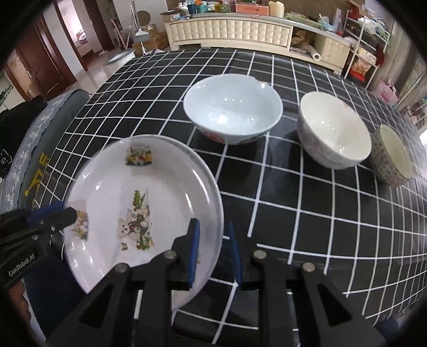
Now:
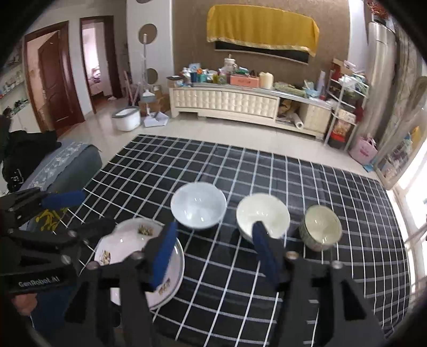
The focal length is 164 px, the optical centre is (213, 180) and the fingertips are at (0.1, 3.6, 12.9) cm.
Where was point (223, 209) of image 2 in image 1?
[276, 114]
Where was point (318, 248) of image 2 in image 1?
[394, 183]
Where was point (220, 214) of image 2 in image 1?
[271, 120]
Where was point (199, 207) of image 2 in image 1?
[232, 111]
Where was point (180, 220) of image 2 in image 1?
[204, 124]
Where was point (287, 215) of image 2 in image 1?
[362, 129]
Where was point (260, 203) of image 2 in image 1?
[320, 109]
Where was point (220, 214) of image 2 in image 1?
[272, 120]
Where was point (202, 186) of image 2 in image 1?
[235, 79]
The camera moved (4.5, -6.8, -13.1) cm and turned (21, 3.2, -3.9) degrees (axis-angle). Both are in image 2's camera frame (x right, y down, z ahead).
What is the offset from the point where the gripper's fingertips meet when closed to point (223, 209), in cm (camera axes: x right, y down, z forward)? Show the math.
Match in image 1: (276, 114)
Lens distortion: too large to triangulate
Depth by eye ≈ 30.8 cm
Right of the camera = (x − centre x) × depth / focal length = (223 − 213) × 30.8 / 164 = 1.9 cm
Down from the camera = (y − centre y) × depth / focal length = (209 − 180) × 30.8 / 164 = 5.4 cm
From the fingertips = (right, down, depth) − fingertips = (1.9, 5.4, 30.8) − (0.1, 3.6, 12.9) = (1.8, 1.8, 17.9) cm
Between the fingers? no
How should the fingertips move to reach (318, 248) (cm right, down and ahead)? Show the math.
Match in image 1: (394, 183)
Lens distortion: too large to triangulate
Depth by eye ≈ 25.1 cm
Right of the camera ≈ 20.5 cm
Down from the camera ≈ 13.3 cm
From the fingertips = (right, down, depth) − fingertips = (20.5, 13.3, 25.1) − (0.1, 3.6, 12.9) = (20.4, 9.7, 12.2) cm
Between the fingers? no
